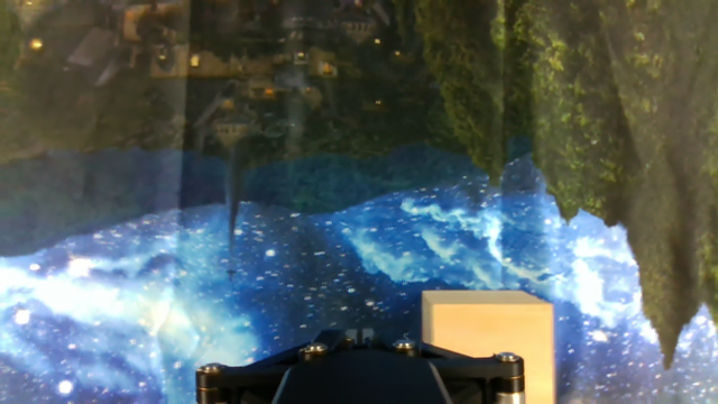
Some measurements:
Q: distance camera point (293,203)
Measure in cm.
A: 30.7 cm
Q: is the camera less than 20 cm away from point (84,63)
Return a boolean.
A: false
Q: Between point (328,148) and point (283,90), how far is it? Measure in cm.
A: 4.5 cm
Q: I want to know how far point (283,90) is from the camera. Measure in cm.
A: 31.0 cm
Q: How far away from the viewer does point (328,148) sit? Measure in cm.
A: 30.7 cm
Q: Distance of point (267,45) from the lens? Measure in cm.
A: 31.1 cm
